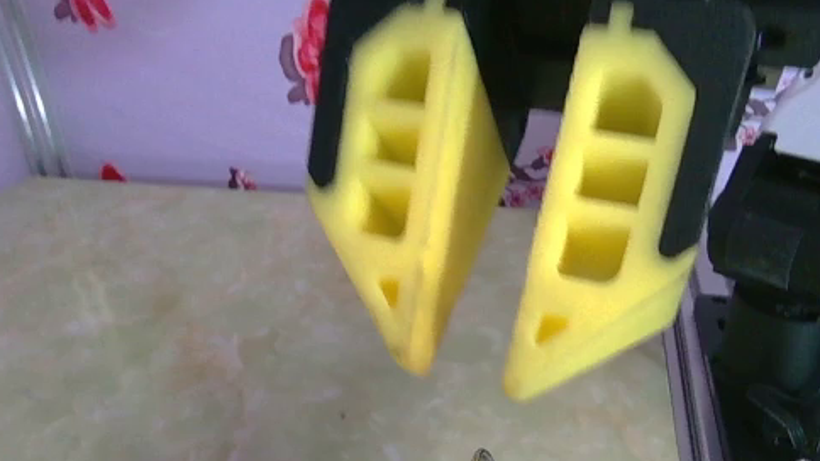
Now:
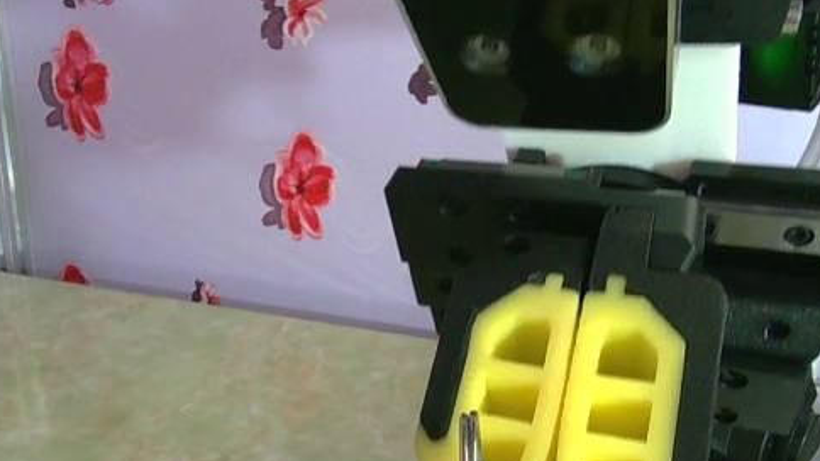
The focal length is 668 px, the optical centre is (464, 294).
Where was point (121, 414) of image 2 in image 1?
[170, 299]
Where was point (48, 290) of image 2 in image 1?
[88, 190]
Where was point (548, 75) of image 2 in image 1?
moved
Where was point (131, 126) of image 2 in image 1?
[140, 9]
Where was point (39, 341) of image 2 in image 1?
[85, 238]
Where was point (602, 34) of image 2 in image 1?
moved
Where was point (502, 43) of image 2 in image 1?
moved
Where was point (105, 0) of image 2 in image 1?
out of view
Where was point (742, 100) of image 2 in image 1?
out of view
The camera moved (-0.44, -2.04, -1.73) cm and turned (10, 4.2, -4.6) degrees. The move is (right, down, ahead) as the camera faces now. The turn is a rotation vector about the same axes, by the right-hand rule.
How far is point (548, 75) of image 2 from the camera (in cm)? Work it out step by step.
In image 1: it moved, so can't triangulate
Depth ≈ 11.2 cm
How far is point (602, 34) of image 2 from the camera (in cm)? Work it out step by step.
In image 1: it moved, so can't triangulate
Depth ≈ 10.0 cm
